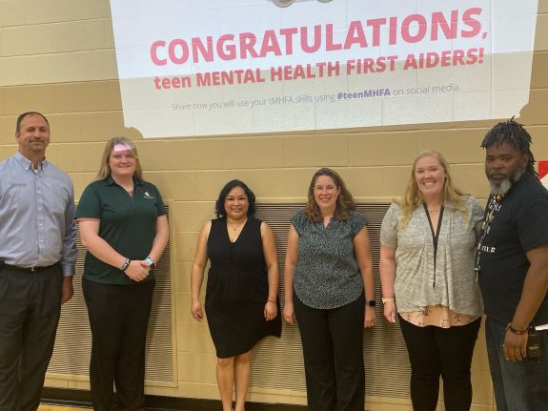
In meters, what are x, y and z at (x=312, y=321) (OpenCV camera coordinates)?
(0.20, 0.61, 2.79)

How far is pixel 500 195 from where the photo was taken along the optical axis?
6.89ft

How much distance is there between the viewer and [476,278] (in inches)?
93.2

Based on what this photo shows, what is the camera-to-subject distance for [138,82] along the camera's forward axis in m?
3.21

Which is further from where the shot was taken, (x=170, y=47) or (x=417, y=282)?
(x=170, y=47)

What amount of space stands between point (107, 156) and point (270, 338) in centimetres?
140

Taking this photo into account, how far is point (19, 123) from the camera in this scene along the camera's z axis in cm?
273

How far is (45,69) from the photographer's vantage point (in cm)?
334

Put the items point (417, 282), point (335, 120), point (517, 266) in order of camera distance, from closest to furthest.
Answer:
point (517, 266), point (417, 282), point (335, 120)

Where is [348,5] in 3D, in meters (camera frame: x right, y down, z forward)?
(0.41, -1.09, 2.86)

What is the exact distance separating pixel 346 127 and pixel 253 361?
1.49 m

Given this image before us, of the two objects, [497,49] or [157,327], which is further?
[157,327]

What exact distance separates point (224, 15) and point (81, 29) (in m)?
0.93

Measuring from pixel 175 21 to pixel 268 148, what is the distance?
0.93 metres

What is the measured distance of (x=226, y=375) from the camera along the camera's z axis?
2966 millimetres

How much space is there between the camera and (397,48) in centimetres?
282

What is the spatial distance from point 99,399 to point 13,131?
177 cm

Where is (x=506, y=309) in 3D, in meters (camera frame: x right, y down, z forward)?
(0.93, 0.41, 2.09)

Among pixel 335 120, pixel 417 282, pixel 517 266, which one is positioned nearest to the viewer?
pixel 517 266

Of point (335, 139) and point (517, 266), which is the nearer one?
point (517, 266)

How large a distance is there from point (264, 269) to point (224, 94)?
3.42 ft

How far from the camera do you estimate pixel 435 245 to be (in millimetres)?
2471

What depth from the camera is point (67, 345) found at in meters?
3.43
